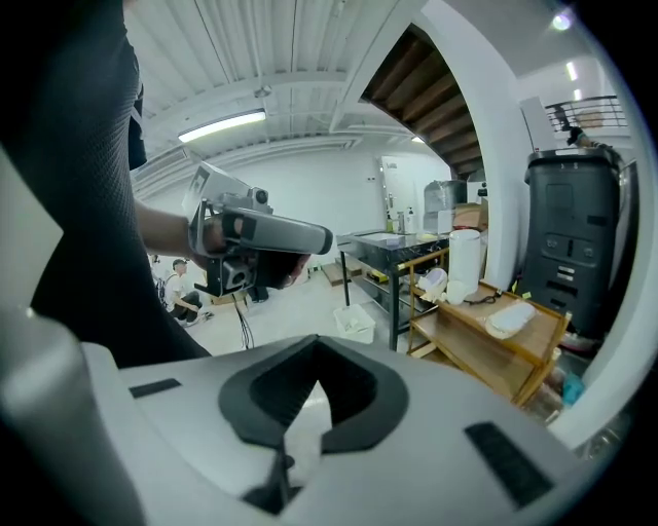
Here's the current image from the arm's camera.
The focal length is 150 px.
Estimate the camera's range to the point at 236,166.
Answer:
2.72 metres
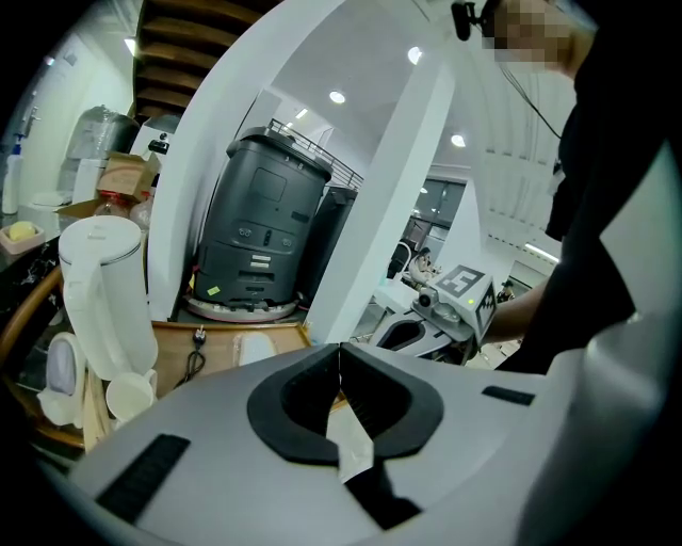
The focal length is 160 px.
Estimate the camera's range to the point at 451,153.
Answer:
3.69 metres
